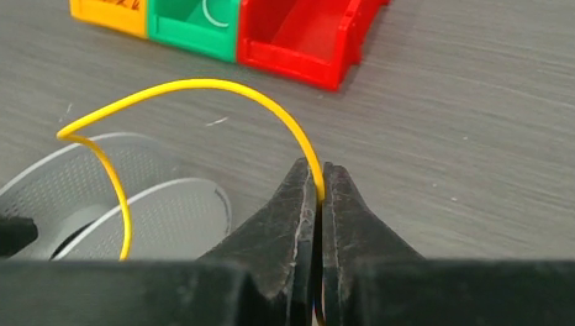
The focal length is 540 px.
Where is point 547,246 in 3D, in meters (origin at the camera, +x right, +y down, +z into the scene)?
(0.219, 0.070, 0.439)

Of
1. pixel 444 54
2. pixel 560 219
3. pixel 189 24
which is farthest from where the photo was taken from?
pixel 189 24

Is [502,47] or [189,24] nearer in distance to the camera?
[502,47]

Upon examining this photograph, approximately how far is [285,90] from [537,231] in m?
0.285

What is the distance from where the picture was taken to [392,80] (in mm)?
548

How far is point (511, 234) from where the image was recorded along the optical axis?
1.479 ft

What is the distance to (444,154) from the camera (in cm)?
49.7

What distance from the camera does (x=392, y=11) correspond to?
591mm

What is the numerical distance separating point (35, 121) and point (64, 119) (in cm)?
3.8

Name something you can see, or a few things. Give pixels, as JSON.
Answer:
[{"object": "cable", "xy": [174, 88]}, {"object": "spool", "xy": [162, 210]}]

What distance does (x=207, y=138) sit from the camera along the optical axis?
1.866 feet

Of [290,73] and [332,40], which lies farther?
[332,40]

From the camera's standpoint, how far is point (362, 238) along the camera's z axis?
0.091 metres

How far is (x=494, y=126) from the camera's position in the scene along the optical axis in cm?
49.8

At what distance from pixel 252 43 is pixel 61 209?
0.262m

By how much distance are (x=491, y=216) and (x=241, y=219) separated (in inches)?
9.02

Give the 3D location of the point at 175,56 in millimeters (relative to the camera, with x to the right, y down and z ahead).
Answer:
(-131, -127, 634)

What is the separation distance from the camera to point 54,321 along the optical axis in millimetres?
35
